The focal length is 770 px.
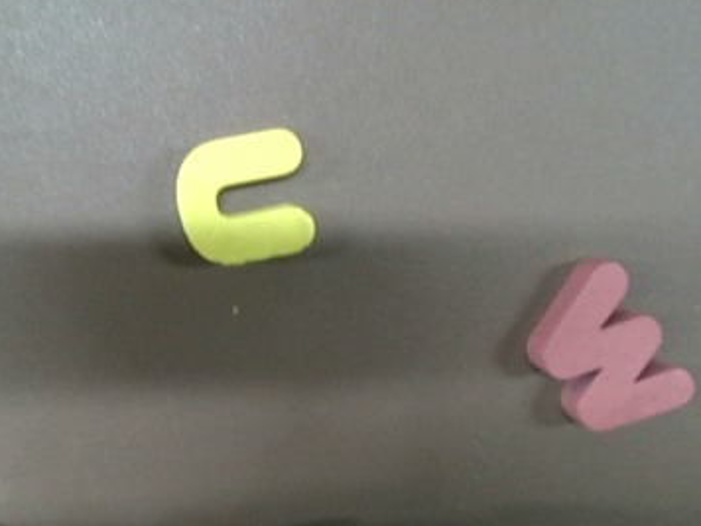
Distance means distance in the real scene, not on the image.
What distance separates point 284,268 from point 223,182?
2.2 cm

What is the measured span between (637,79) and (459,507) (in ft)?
0.313

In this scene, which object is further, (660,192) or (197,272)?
(660,192)

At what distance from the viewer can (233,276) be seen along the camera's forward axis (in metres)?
0.148

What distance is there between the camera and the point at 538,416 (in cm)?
16.8

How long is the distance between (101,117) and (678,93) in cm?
11.6

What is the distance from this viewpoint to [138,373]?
14.6 cm

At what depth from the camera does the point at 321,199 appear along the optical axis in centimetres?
15.0

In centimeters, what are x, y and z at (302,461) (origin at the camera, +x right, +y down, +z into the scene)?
(-1.0, 4.1, 15.6)

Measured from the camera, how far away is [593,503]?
0.571ft

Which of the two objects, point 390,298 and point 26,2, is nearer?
point 26,2

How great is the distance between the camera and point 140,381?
0.146 m

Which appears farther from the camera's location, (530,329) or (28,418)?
(530,329)

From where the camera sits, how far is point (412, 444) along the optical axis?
16.2 cm

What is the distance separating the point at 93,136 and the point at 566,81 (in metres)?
0.093

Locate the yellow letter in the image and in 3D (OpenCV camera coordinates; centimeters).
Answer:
(201, 201), at (-2.7, -1.1, 13.8)

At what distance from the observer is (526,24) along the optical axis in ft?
0.508

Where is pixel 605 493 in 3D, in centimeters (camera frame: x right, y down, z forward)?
(5.5, 5.0, 17.4)
